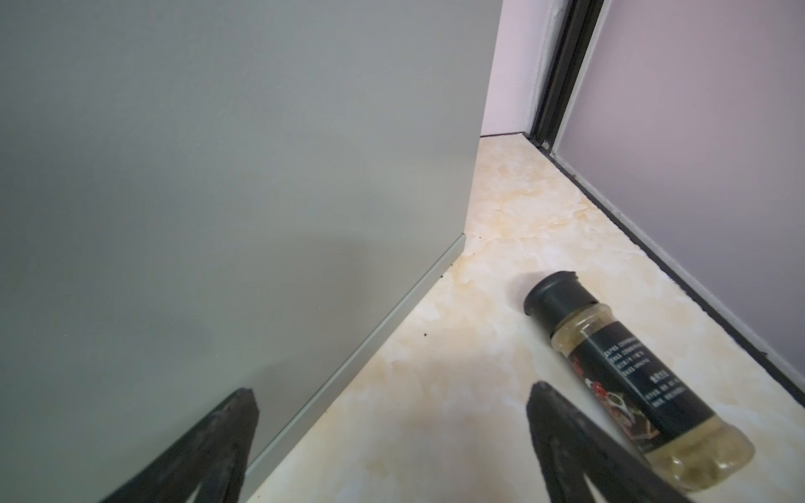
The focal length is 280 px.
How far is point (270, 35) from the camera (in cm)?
7.0
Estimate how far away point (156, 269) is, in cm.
7.1
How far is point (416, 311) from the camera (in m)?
0.22
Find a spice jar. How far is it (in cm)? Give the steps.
Location: (627, 378)
Opposite edges: (606, 411), (657, 357)
Size in pixels = √((657 - 606)² + (411 - 357)²) = 74 px
True size ≈ 3.8 cm
Distance = focal length × true size / size in pixels = 280 × 3.8 / 74 = 14.4 cm
